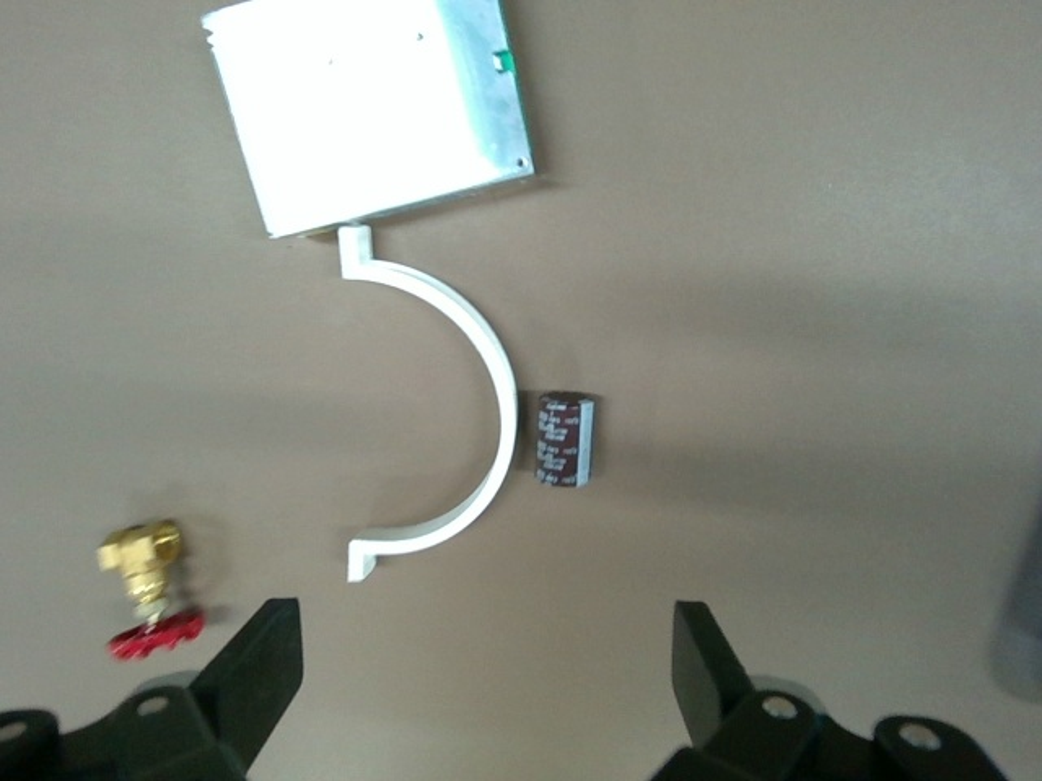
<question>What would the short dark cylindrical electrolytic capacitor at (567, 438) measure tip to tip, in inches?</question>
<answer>around 2.0 inches</answer>
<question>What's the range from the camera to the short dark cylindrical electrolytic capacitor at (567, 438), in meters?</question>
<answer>It's roughly 0.327 meters from the lens.</answer>
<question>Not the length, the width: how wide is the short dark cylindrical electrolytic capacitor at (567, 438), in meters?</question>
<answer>Just about 0.029 meters.</answer>
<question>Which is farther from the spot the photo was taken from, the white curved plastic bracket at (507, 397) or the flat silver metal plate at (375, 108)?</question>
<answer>My answer is the white curved plastic bracket.</answer>
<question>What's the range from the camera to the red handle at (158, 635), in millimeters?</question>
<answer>I'd estimate 372 millimeters.</answer>
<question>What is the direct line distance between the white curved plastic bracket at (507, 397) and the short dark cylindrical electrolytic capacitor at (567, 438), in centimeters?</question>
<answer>approx 3.8 centimeters</answer>
